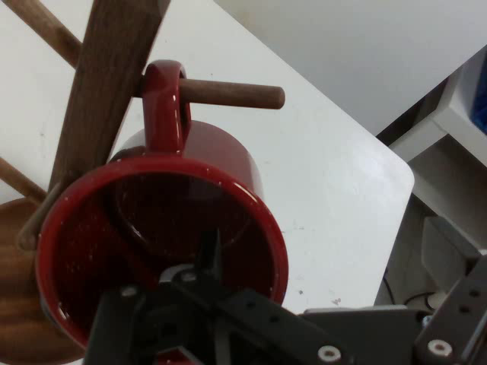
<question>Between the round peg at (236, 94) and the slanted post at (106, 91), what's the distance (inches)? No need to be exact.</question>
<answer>2 in</answer>
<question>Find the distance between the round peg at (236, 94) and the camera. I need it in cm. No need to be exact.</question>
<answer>19 cm</answer>
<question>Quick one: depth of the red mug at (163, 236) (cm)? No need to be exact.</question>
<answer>26 cm</answer>
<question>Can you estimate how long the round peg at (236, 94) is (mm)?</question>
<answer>43 mm</answer>
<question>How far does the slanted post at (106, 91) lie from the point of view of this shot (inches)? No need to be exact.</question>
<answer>7 in</answer>
